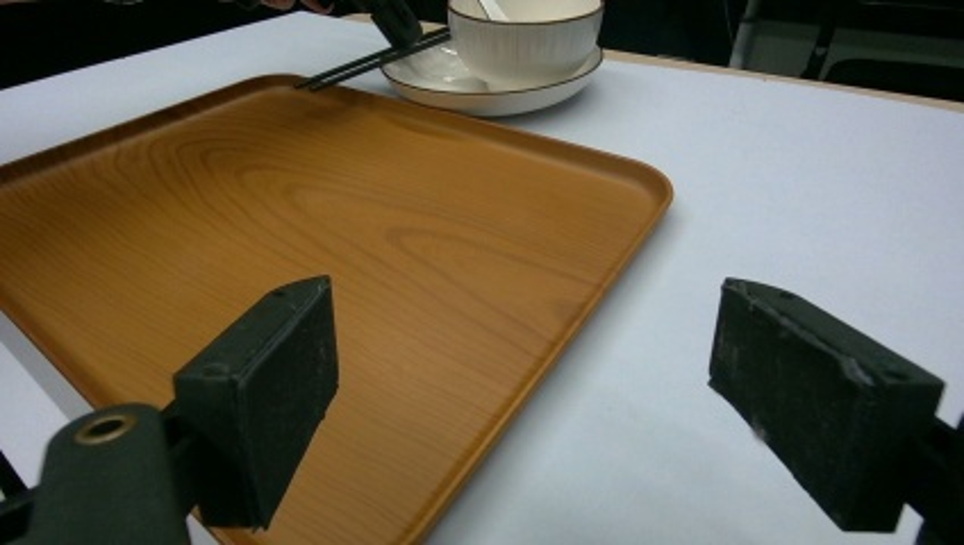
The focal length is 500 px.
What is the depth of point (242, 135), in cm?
36.6
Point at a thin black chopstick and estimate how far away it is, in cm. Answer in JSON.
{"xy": [333, 76], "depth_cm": 40.5}
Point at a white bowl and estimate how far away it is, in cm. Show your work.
Location: (524, 51)
Edge pixels: (455, 44), (596, 44)
Size in pixels = 596 - 455 = 141 px
Actual size ~ 10.1 cm
Distance from the camera = focal length * actual size / size in pixels = 500 * 10.1 / 141 = 35.8 cm
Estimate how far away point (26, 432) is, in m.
0.180
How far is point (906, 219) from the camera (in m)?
0.262
